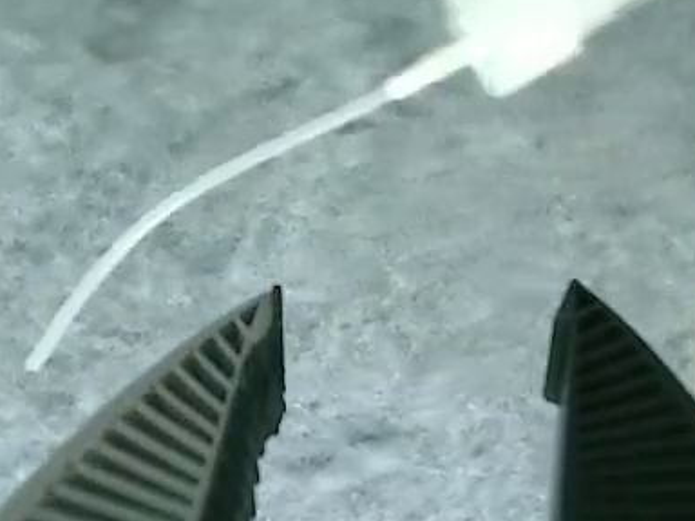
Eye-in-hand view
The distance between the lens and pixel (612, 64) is 0.173 m.
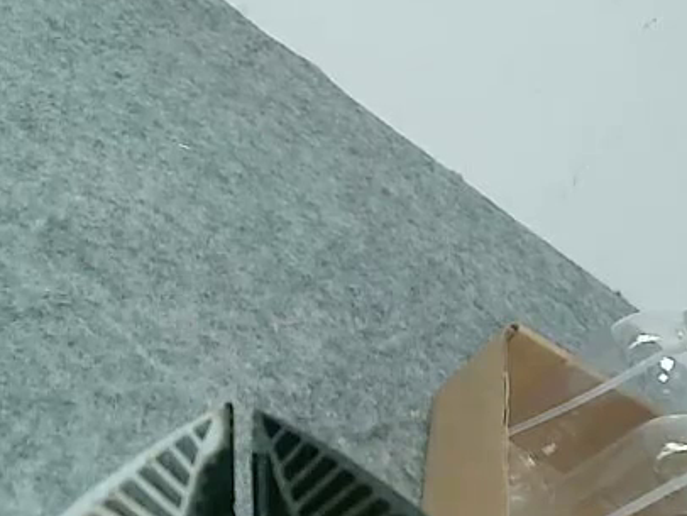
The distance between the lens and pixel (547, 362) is 0.316 m.
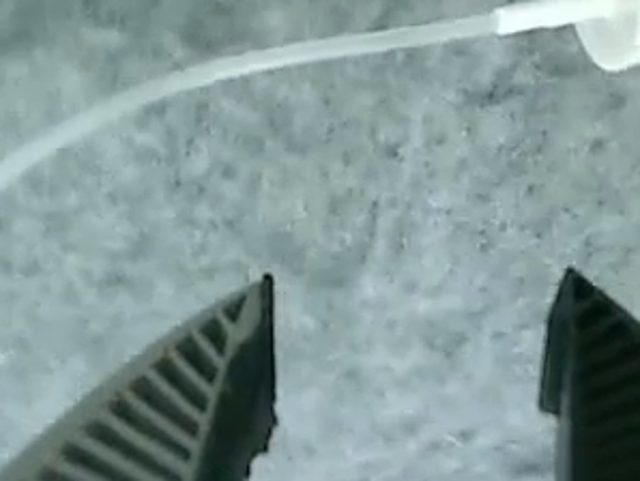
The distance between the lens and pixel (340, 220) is 0.173 m.
